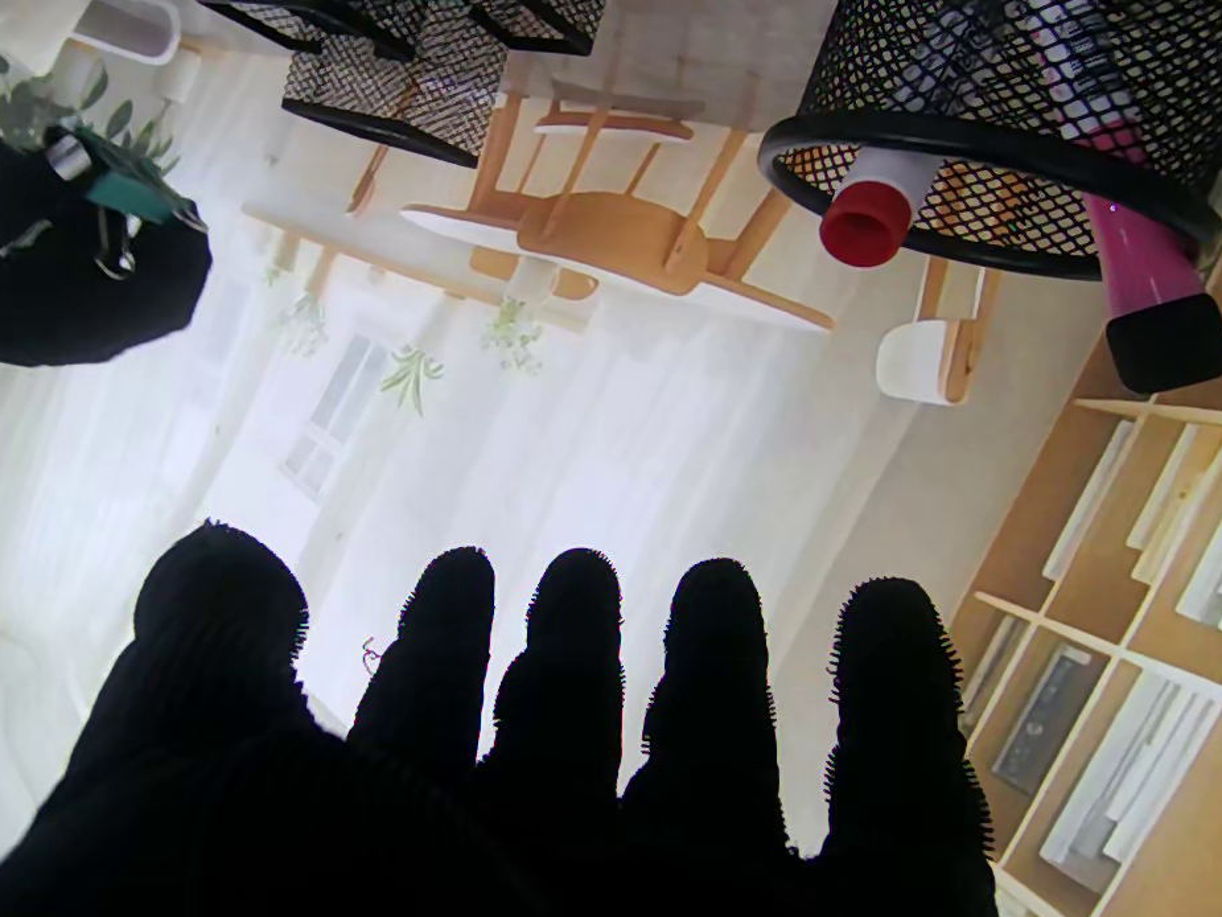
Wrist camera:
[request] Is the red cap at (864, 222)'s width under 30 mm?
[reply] Yes.
